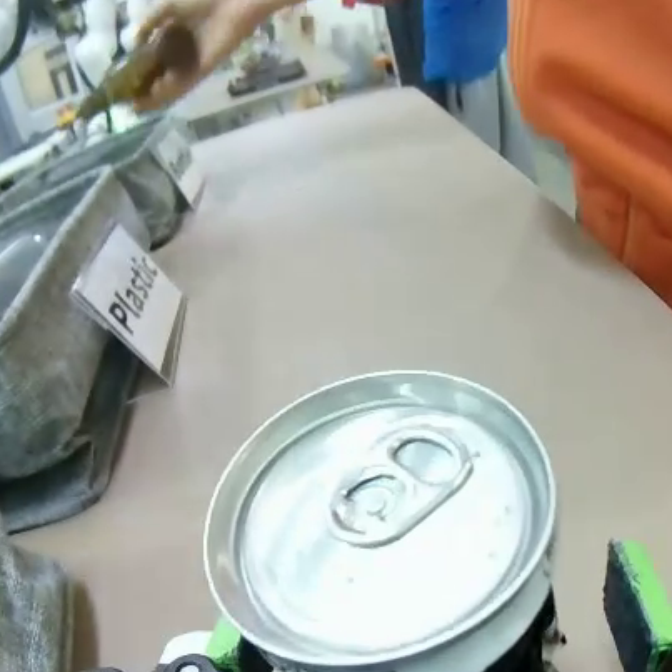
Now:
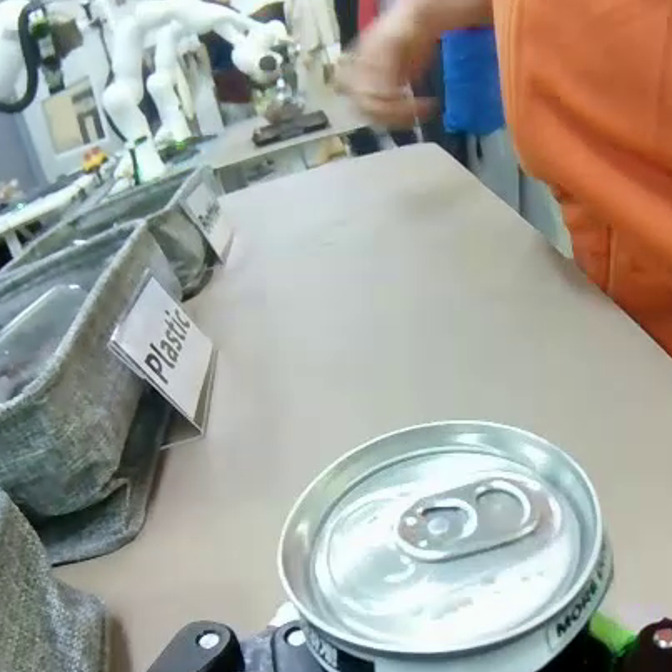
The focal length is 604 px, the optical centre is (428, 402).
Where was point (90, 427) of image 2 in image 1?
[50, 382]
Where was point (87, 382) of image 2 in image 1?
[47, 334]
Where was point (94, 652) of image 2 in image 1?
[55, 625]
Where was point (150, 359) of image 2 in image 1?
[115, 308]
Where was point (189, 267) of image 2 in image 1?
[159, 216]
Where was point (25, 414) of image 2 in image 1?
out of view
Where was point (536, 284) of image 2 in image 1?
[520, 228]
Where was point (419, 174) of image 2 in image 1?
[398, 119]
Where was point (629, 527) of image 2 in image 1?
[624, 482]
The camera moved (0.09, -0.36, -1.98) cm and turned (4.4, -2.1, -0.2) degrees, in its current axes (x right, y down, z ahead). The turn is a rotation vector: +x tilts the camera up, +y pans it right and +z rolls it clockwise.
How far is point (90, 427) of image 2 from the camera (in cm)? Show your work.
Match in image 1: (50, 382)
Lens distortion: too large to triangulate
Estimated depth ≈ 28.2 cm
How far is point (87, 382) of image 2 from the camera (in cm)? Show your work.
Match in image 1: (47, 334)
Lens distortion: too large to triangulate
Estimated depth ≈ 28.5 cm
